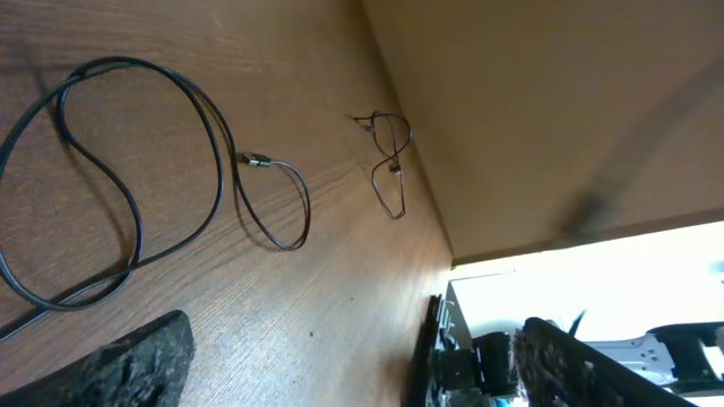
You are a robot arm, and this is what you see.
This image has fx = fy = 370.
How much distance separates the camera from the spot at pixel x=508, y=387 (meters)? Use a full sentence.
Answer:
The spot at pixel x=508, y=387 lies at roughly 0.524 m from the camera.
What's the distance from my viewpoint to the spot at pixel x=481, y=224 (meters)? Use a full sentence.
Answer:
The scene depth at the spot at pixel x=481, y=224 is 1.041 m.
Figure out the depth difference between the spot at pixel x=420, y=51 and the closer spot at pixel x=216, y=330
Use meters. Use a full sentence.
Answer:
The depth of the spot at pixel x=420, y=51 minus the depth of the spot at pixel x=216, y=330 comes out to 0.654 m.
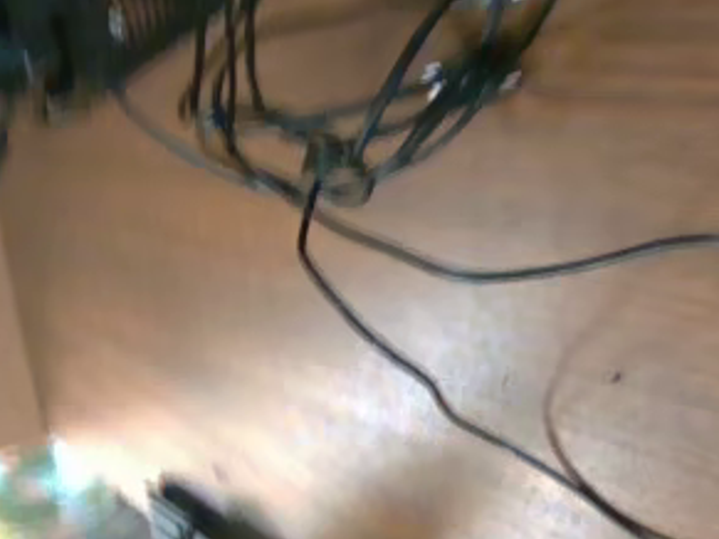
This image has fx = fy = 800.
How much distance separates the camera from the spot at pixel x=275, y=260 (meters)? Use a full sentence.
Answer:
The spot at pixel x=275, y=260 lies at roughly 0.510 m from the camera.
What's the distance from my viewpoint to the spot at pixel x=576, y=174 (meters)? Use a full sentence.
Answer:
The scene depth at the spot at pixel x=576, y=174 is 0.316 m.
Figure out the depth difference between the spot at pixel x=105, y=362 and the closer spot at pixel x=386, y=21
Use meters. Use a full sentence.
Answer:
The depth of the spot at pixel x=105, y=362 minus the depth of the spot at pixel x=386, y=21 comes out to 0.415 m.
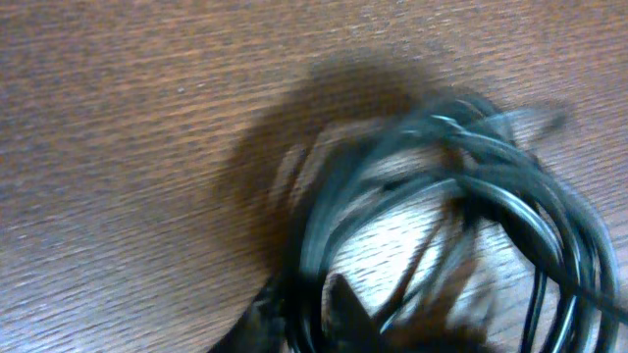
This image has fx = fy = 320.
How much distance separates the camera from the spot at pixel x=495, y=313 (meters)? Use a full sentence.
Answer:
The spot at pixel x=495, y=313 lies at roughly 0.125 m from the camera.
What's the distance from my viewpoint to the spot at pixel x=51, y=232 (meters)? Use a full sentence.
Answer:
The scene depth at the spot at pixel x=51, y=232 is 0.081 m.
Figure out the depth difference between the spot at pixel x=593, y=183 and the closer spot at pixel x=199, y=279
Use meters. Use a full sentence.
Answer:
The depth of the spot at pixel x=593, y=183 minus the depth of the spot at pixel x=199, y=279 comes out to 0.037 m.
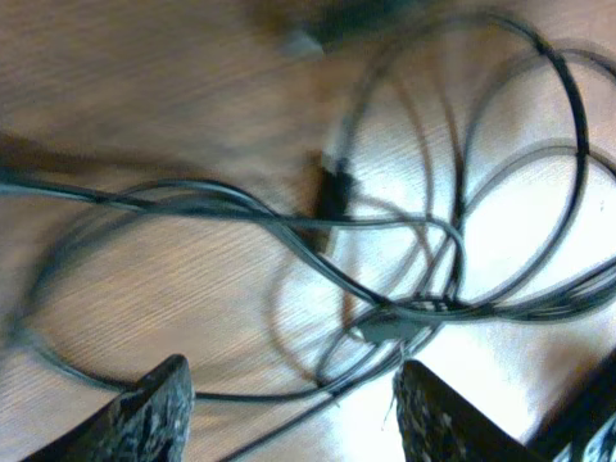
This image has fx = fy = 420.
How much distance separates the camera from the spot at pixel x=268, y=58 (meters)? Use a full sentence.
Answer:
The spot at pixel x=268, y=58 lies at roughly 0.130 m from the camera.
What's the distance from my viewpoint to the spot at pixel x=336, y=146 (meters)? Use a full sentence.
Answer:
The scene depth at the spot at pixel x=336, y=146 is 0.153 m.
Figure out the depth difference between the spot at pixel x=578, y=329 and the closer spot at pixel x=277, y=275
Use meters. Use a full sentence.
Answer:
The depth of the spot at pixel x=578, y=329 minus the depth of the spot at pixel x=277, y=275 comes out to 0.170 m.
